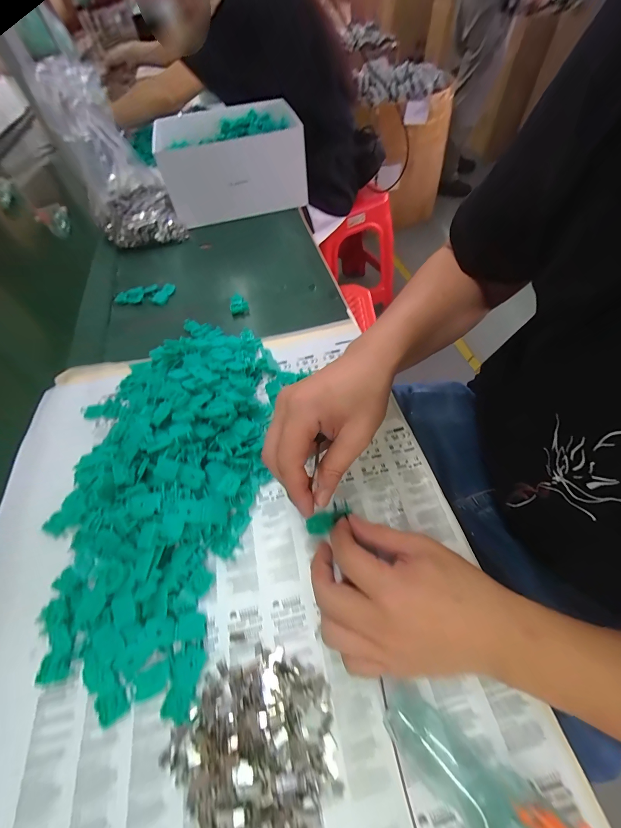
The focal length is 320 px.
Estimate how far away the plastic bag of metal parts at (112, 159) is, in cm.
51.5
